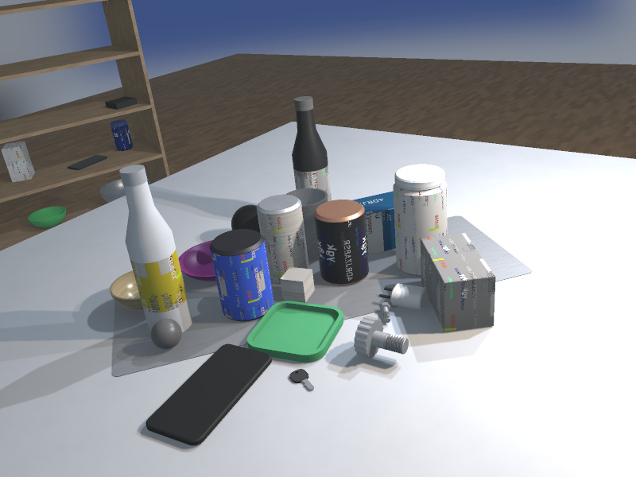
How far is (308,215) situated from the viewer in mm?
918

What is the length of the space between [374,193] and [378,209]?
0.252m

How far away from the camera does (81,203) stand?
245.5 cm

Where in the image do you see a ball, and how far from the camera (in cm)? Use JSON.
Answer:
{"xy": [166, 333], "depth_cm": 76.5}

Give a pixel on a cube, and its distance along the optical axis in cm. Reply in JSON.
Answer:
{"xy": [297, 285], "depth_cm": 84.5}

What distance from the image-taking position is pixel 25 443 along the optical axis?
2.158ft

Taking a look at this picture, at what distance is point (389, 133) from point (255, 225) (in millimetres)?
652

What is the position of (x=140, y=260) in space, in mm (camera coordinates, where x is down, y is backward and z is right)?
(28, -760, -225)

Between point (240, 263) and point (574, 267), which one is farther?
point (574, 267)

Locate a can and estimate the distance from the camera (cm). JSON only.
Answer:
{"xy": [242, 274], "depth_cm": 79.0}

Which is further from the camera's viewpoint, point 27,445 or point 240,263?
point 240,263

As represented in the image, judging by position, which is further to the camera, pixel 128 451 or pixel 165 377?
pixel 165 377

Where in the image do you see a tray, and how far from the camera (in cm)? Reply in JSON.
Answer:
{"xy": [296, 331], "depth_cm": 78.9}

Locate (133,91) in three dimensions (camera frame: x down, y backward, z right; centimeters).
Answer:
(-57.0, -233.2, -71.6)

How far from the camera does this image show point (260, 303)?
2.685ft

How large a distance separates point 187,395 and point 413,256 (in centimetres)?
37.4

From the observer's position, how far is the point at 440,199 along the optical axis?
2.740 feet

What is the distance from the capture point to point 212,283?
3.054 feet

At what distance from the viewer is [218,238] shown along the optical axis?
0.816 m

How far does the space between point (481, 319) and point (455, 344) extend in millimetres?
50

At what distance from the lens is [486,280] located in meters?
0.730
